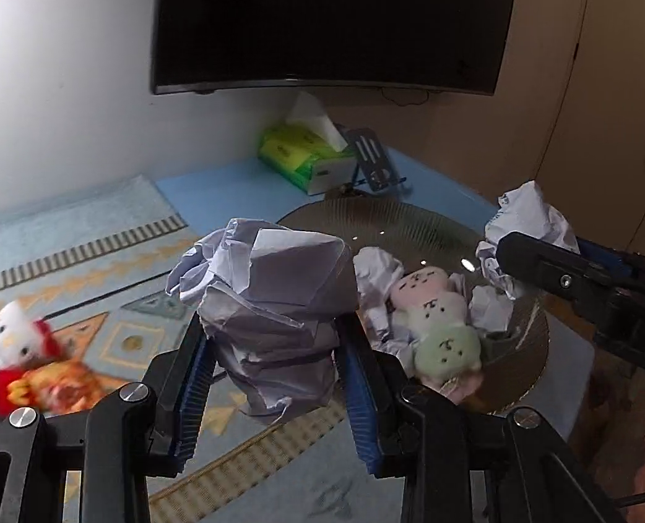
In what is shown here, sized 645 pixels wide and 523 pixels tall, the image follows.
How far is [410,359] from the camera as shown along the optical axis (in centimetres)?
28.1

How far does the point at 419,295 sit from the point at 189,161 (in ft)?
1.23

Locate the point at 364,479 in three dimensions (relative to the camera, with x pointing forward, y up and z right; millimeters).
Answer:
(236, -154, 34)

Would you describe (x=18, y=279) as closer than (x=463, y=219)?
Yes

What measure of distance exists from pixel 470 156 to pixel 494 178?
0.46 meters

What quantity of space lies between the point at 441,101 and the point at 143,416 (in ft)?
3.35

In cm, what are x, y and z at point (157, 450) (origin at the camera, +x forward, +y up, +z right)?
(6.5, -4.0, -3.2)

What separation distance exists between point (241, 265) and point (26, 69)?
393mm

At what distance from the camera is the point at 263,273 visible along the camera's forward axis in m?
0.09

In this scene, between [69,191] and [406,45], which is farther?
[406,45]

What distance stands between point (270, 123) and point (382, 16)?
248 mm

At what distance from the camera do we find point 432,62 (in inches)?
24.58

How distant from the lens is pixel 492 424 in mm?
76

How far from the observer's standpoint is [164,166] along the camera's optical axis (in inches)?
18.92

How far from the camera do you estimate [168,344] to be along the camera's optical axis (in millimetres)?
291

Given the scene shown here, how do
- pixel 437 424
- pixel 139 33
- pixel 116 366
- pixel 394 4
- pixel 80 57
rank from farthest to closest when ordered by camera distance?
pixel 394 4
pixel 139 33
pixel 80 57
pixel 116 366
pixel 437 424

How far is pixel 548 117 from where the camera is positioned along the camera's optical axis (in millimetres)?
1856

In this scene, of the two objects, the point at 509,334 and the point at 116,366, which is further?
the point at 509,334

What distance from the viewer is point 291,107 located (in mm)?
574

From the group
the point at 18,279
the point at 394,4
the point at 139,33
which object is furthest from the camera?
the point at 394,4

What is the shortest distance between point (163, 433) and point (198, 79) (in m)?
0.36

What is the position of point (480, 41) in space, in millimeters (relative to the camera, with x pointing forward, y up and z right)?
(719, 491, 384)

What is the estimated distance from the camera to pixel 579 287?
123 mm
